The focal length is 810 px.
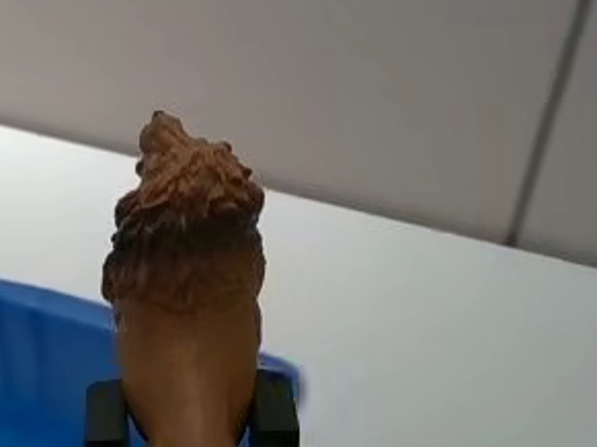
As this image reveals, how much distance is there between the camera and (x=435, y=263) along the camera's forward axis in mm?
529

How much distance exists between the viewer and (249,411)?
0.165 metres

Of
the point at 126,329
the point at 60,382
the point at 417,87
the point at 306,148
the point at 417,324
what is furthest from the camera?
the point at 306,148

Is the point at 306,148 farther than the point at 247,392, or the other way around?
the point at 306,148

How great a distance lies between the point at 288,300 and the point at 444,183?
0.458ft

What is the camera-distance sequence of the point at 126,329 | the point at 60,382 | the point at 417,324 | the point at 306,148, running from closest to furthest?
the point at 126,329 → the point at 60,382 → the point at 417,324 → the point at 306,148

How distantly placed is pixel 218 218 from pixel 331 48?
37.7 cm

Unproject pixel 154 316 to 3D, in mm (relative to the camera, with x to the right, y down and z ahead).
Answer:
(-29, 19, 161)

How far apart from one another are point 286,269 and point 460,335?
109 millimetres

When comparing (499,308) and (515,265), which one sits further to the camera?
(515,265)

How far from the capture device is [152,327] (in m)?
0.161

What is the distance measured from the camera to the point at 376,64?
0.520 metres

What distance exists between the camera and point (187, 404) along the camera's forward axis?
157mm

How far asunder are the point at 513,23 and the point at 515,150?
0.271 feet

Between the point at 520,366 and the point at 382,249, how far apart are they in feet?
0.375

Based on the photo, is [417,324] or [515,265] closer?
[417,324]

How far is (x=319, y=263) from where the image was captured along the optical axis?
20.47 inches

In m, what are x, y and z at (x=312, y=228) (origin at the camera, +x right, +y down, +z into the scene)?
(0.008, 0.003, 0.546)

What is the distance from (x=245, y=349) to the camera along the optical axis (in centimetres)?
16.5

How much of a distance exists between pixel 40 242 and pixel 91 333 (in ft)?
0.569

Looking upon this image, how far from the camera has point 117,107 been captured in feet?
1.951

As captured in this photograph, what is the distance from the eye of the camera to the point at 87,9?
1.827 ft

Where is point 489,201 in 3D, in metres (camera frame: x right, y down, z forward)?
(0.122, -0.014, 0.552)
